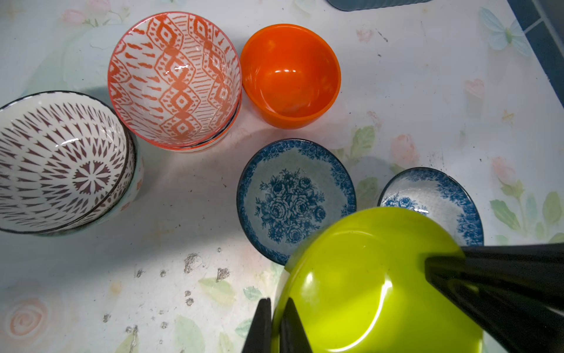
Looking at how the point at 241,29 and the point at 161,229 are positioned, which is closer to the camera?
the point at 161,229

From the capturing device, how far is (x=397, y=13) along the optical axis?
1.057 feet

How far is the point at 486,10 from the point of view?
1.160 ft

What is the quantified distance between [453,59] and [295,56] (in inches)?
11.13

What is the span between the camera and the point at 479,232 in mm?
204

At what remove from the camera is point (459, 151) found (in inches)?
11.44

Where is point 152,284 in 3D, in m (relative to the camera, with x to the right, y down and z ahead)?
(-0.130, 0.095, 0.208)

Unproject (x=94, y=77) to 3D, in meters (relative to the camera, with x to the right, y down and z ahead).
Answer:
(-0.221, -0.128, 0.241)

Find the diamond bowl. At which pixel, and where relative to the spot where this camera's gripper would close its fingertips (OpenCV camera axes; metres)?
(173, 80), offset (-0.111, -0.161, 0.119)

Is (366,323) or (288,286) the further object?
(366,323)

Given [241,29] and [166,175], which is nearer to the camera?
[166,175]

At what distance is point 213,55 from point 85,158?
162mm

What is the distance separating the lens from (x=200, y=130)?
21.3 centimetres

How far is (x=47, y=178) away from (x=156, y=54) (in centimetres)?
15.1

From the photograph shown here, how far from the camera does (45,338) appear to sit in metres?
0.188

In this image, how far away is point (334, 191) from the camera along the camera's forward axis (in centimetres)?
21.2

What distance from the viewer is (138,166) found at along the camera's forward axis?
182 millimetres

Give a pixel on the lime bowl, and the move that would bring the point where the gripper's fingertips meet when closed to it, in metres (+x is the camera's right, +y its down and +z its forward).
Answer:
(366, 290), offset (0.062, 0.015, 0.040)

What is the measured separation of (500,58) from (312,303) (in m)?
0.499
